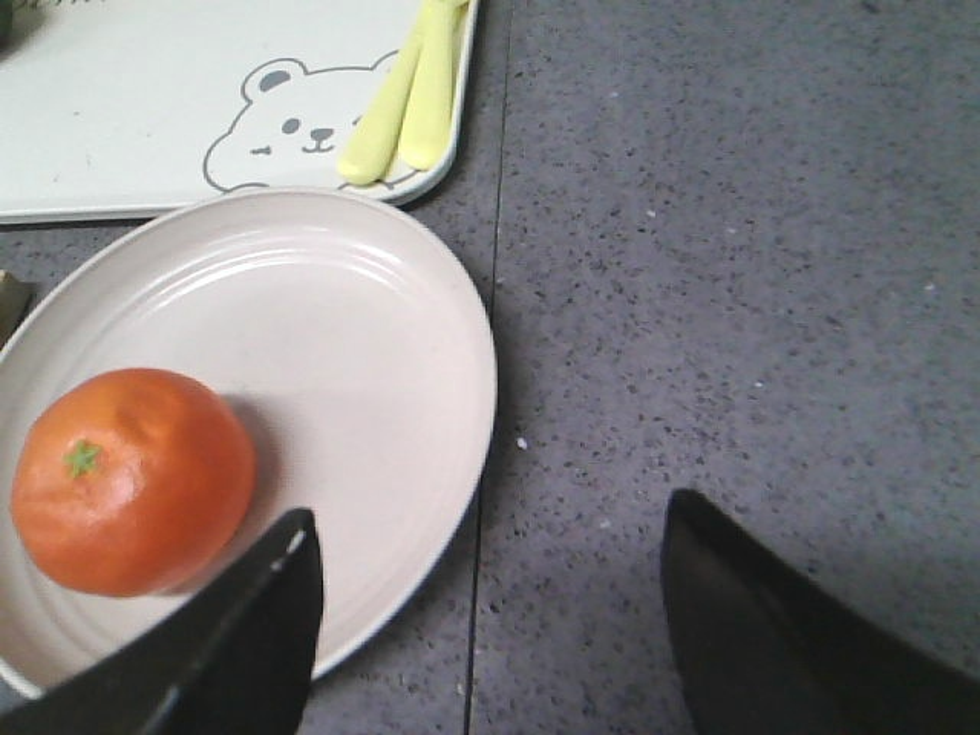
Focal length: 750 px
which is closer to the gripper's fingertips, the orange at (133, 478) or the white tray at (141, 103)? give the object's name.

the orange

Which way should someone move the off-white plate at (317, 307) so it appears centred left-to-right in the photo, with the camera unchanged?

right

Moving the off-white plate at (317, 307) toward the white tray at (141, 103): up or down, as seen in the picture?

up

